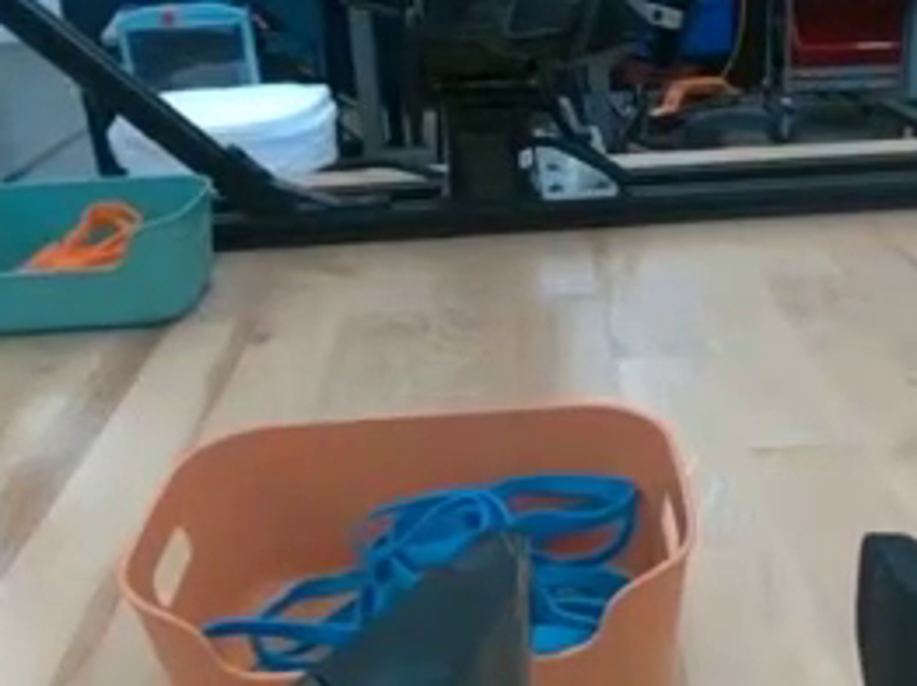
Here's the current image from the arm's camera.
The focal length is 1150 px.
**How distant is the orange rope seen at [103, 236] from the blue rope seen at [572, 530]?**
17 in.

